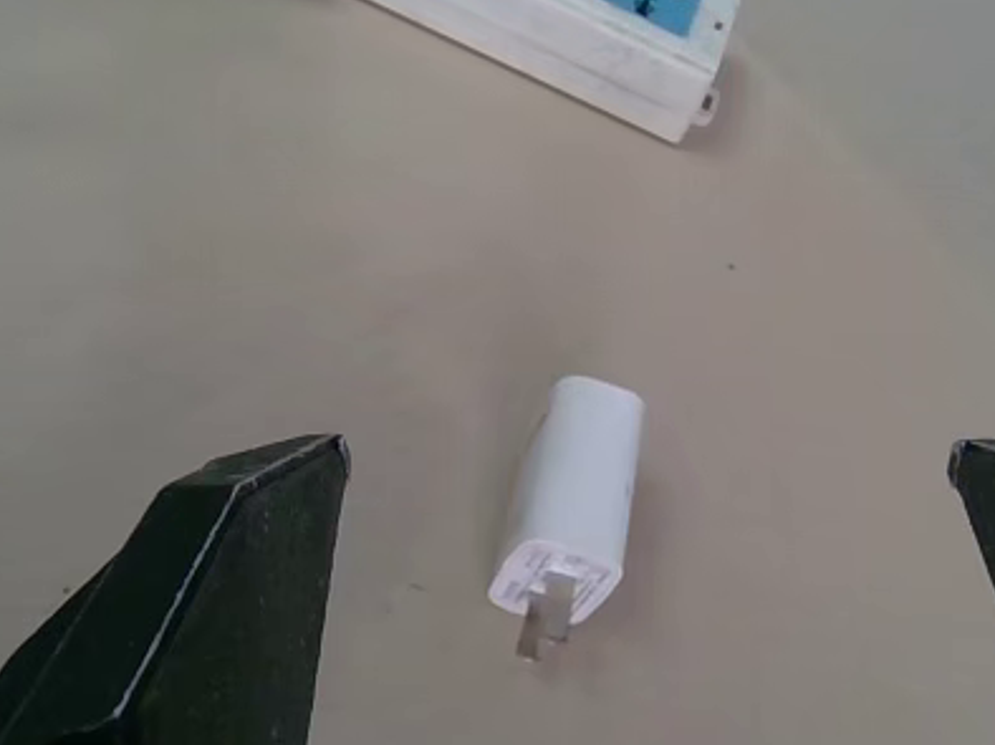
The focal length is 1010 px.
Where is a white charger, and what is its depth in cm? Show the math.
Position in the image: (579, 470)
Endpoints: (538, 655), (604, 383)
Size in the image = sqrt((604 - 538)**2 + (655 - 383)**2) = 280 px
Physical size ~ 6.6 cm
Distance = focal length * physical size / size in the image = 1010 * 6.6 / 280 = 23.8 cm
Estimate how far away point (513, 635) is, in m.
0.237
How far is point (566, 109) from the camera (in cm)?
34.7
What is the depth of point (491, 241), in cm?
30.2
